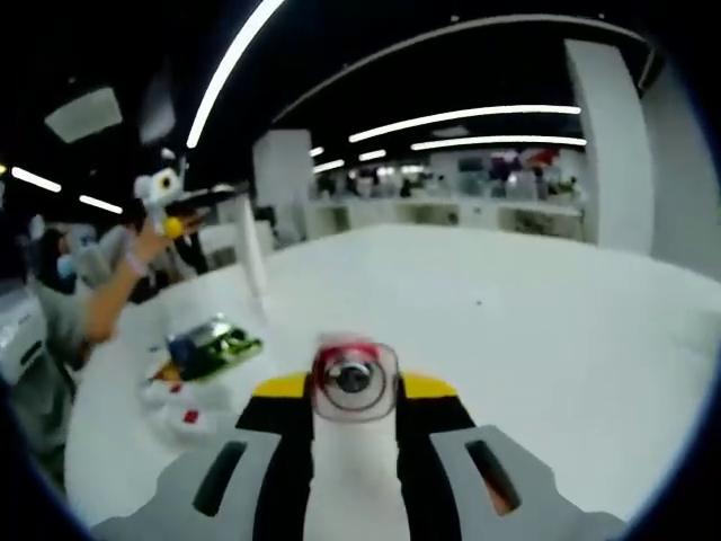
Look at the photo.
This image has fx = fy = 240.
> am i right that the white tabletop at (528, 327) is further from camera than the spot at pixel (251, 301)
(Y/N)
N
> Is it the spot at pixel (473, 319) or the spot at pixel (401, 377) that's farther from the camera? Reply in plain English.
Of the spot at pixel (473, 319) and the spot at pixel (401, 377), the one with the larger depth is the spot at pixel (473, 319).
> hey which is further back, the spot at pixel (263, 206) or the spot at pixel (430, 388)
Reply in plain English.
Of the spot at pixel (263, 206) and the spot at pixel (430, 388), the more remote from the camera is the spot at pixel (263, 206).
